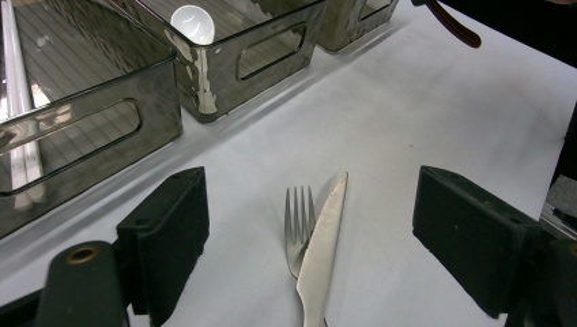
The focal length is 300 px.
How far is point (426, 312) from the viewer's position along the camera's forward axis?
196 millimetres

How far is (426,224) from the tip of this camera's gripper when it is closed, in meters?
0.041

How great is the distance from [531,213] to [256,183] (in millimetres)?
248

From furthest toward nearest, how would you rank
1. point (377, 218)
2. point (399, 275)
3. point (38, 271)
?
point (377, 218), point (399, 275), point (38, 271)

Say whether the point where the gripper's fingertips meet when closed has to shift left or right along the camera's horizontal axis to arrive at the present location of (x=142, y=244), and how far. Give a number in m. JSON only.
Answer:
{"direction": "left", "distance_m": 0.041}

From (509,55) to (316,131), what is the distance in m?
0.365

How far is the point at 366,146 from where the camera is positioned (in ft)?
0.895

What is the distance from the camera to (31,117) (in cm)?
14.0

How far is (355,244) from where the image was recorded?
21.5cm

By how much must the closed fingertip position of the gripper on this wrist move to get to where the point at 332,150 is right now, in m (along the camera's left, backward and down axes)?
(-0.030, -0.150, -0.018)

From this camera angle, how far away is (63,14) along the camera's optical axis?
0.297 metres

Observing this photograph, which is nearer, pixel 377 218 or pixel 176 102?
pixel 176 102

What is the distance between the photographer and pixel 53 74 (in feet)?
0.827

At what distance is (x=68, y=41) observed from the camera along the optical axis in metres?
0.278

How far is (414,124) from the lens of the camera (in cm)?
30.3

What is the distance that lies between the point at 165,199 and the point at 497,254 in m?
0.081

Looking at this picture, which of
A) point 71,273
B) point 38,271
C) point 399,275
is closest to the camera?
point 71,273

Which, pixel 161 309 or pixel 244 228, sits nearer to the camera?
pixel 161 309

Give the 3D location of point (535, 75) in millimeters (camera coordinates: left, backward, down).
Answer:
(-350, -411, -123)

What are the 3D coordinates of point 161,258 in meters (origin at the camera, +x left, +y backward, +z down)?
(0.028, -0.066, 0.021)

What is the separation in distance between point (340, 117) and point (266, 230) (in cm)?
13.9

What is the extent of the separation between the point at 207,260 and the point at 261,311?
46 mm

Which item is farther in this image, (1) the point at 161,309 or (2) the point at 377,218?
(2) the point at 377,218

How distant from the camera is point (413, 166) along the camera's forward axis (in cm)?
26.9

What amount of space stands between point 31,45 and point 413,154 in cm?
36.5

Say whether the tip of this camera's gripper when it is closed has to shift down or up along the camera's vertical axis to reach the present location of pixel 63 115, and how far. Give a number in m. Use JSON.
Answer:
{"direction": "up", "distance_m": 0.031}

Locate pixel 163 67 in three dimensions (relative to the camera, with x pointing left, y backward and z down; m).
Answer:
(0.075, -0.180, -0.059)
